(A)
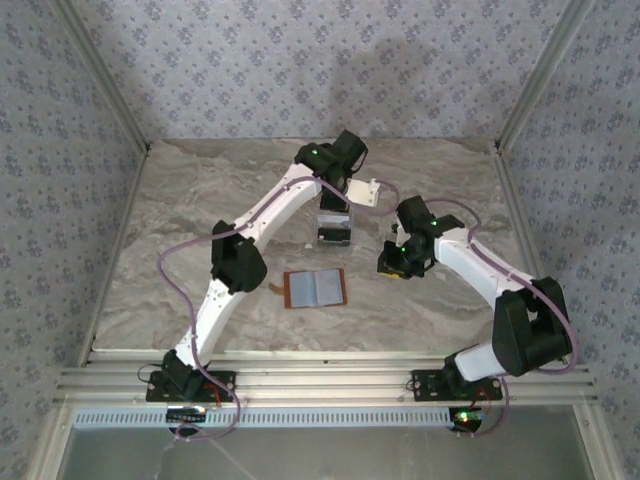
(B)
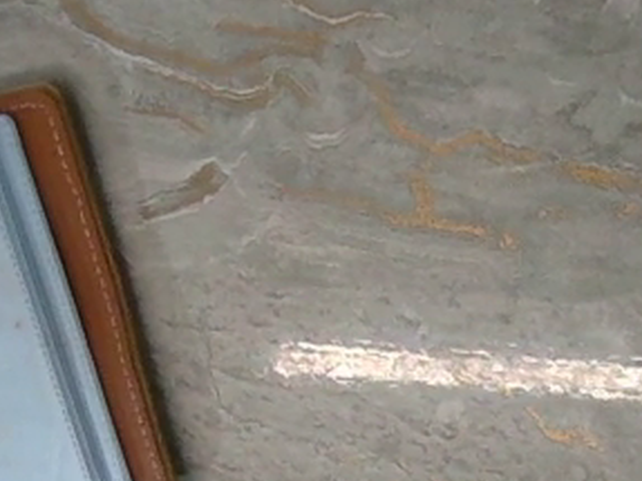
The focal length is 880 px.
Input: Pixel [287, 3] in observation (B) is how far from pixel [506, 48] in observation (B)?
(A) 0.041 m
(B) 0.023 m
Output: A
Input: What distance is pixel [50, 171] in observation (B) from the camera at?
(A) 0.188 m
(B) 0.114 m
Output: A
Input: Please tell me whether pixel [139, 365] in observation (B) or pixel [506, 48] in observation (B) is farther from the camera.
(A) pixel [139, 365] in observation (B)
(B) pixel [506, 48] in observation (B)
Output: A
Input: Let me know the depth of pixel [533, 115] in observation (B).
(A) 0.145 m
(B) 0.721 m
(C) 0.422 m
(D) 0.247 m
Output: A
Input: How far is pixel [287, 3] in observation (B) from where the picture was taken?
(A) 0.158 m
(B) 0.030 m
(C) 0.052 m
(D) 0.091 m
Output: A
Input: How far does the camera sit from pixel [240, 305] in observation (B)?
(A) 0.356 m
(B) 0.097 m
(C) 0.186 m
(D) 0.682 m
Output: C
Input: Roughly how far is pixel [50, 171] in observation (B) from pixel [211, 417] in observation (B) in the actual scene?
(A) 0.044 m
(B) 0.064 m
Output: B
